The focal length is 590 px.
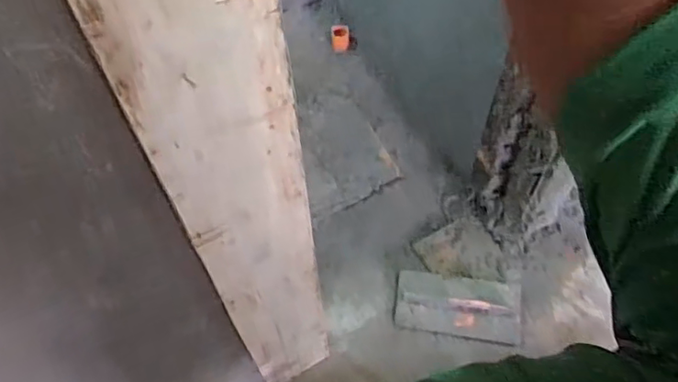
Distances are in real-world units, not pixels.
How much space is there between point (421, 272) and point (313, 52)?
3.489ft

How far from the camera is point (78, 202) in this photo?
0.672 m

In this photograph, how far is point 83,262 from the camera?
2.536 feet

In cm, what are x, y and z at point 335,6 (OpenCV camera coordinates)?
(-1.4, -69.1, 221.3)

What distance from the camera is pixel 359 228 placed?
1.880 m

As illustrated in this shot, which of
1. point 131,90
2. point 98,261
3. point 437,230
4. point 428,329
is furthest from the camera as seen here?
point 437,230

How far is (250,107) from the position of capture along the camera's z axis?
2.190 ft

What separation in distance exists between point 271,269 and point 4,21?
64.5 cm

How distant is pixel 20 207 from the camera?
2.001ft

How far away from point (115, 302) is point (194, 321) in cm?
21.2

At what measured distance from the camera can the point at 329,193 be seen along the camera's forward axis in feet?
6.311

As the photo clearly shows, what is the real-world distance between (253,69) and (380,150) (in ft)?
4.577

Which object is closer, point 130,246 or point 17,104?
point 17,104

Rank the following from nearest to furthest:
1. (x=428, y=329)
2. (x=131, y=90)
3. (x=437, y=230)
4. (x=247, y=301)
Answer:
(x=131, y=90), (x=247, y=301), (x=428, y=329), (x=437, y=230)

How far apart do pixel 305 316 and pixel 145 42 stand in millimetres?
921

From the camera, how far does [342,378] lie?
1.643m

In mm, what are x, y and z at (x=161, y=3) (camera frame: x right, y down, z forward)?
(-151, -160, 502)

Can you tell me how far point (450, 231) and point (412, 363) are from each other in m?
0.417

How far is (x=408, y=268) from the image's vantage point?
182.5 cm

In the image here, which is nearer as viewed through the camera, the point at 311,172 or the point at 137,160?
the point at 137,160

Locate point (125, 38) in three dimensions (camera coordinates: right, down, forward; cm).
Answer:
(-18.6, -13.3, 51.0)

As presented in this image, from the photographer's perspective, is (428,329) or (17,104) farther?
(428,329)

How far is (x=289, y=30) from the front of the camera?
240.2 centimetres
